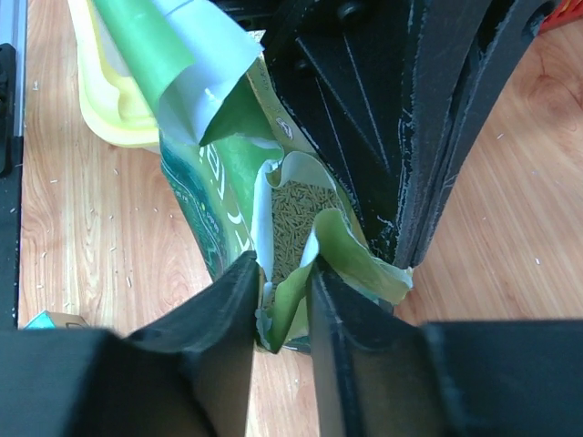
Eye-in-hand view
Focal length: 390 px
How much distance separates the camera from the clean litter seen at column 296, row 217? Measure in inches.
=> 5.1
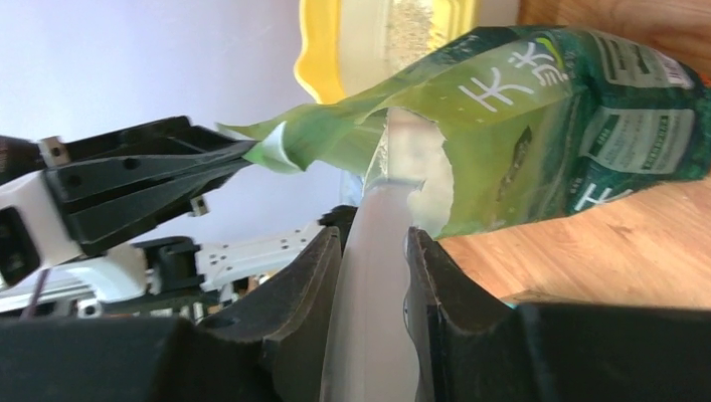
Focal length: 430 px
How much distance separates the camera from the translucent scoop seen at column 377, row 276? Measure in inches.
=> 4.9
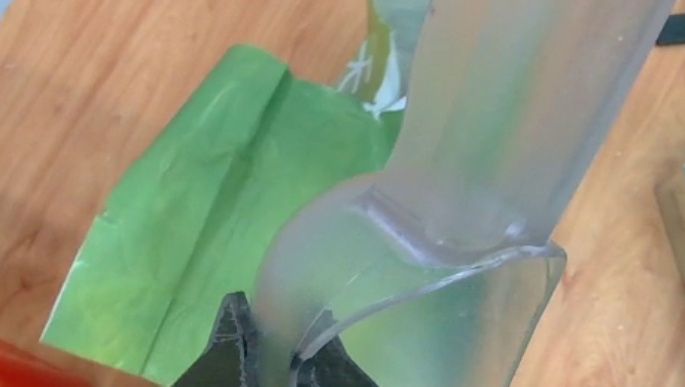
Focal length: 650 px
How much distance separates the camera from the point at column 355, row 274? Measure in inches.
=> 4.4
